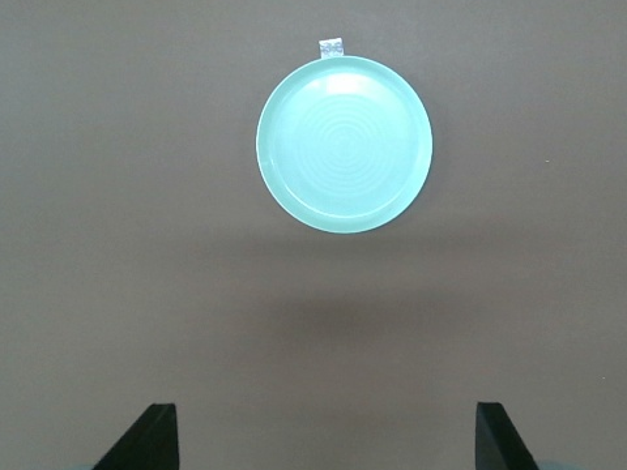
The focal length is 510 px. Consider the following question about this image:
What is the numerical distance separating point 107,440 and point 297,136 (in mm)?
439

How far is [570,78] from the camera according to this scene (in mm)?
503

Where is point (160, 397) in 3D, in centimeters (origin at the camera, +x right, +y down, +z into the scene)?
(-18.2, 19.5, 62.7)

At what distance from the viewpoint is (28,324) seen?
2.046 ft

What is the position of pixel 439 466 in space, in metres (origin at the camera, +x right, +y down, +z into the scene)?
(0.155, 0.284, 0.611)

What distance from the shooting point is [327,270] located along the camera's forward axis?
1.884 ft

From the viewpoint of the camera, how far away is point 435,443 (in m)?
0.605

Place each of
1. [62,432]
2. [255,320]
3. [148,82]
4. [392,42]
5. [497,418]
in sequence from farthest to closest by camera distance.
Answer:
[62,432] > [255,320] > [148,82] > [392,42] > [497,418]

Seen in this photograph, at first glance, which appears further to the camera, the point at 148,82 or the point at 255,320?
the point at 255,320

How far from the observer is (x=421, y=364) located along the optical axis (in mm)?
586

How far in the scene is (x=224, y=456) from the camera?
0.636 meters

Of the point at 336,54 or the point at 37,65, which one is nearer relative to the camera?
the point at 336,54

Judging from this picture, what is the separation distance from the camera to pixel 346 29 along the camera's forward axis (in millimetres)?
518

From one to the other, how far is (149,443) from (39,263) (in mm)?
542

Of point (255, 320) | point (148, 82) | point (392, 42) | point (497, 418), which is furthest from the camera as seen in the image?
point (255, 320)

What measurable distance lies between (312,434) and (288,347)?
115 millimetres

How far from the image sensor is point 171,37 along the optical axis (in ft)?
1.766

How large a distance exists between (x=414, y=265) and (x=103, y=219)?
0.352 m

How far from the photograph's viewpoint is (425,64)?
1.696 ft

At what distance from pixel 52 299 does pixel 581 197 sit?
611 millimetres

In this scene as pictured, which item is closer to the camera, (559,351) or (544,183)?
(544,183)

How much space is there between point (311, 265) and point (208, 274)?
11.8 cm

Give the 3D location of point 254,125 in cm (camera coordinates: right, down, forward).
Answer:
(-6.3, -11.7, 54.9)
